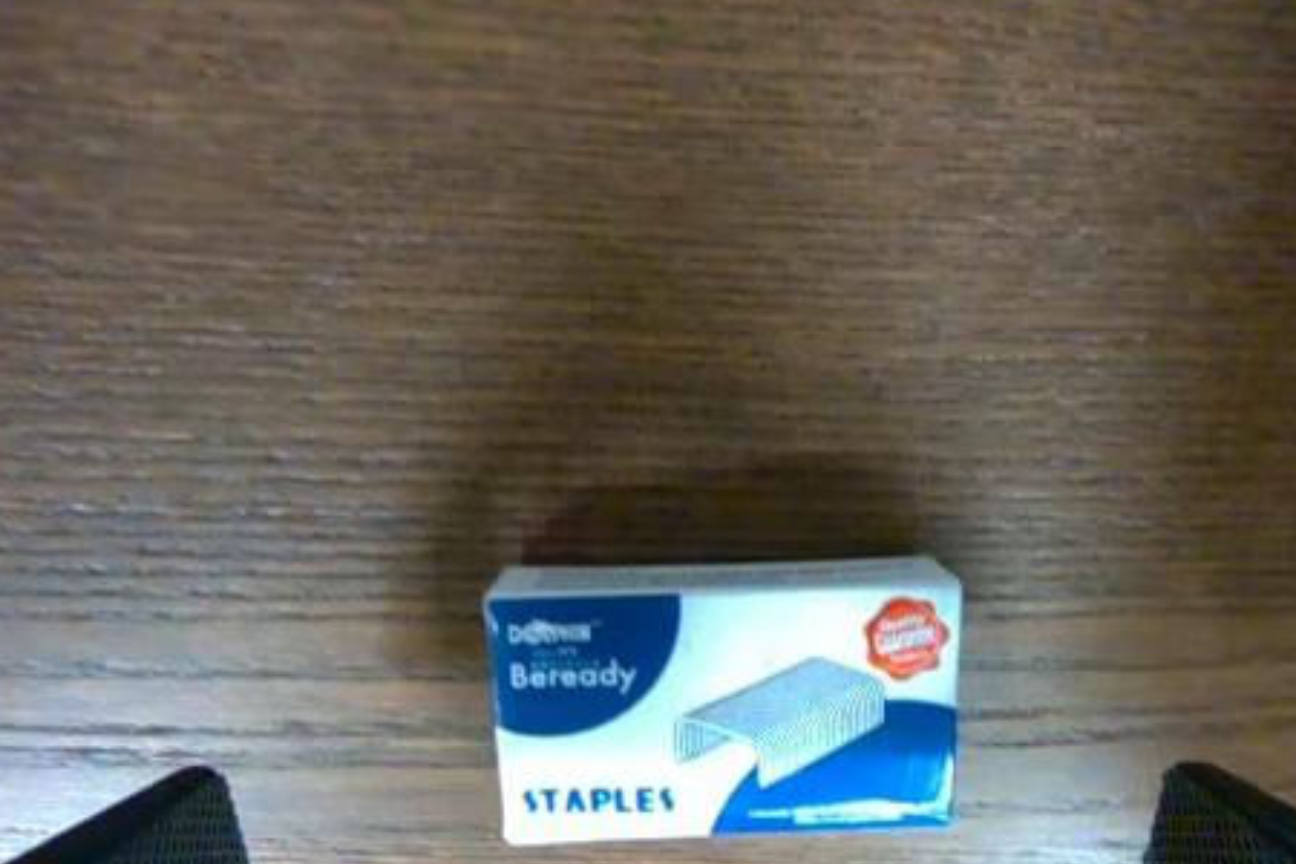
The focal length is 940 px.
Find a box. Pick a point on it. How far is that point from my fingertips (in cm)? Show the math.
Where the fingertips would meet: pixel (699, 813), depth ≈ 9.5 cm
Box: pixel (727, 695), depth ≈ 10.2 cm
Ahead = object depth - fingertip depth = 10.2 - 9.5 = 0.7 cm
Right of the fingertips ≈ 0.3 cm
Down from the fingertips ≈ -1.1 cm
Straight-line distance = √(ahead² + right² + down²) = √(0.7² + 0.3² + (-1.1)²) = 1.3 cm
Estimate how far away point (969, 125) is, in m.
0.108
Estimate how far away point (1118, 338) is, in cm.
11.4
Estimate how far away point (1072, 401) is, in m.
0.115
